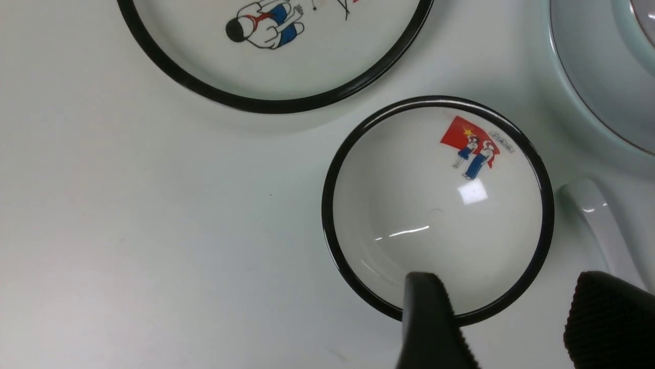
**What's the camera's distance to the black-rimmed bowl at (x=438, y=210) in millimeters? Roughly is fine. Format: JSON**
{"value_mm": 274}

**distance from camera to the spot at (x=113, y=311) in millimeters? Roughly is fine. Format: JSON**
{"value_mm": 277}

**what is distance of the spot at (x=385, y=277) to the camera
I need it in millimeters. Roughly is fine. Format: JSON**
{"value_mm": 241}

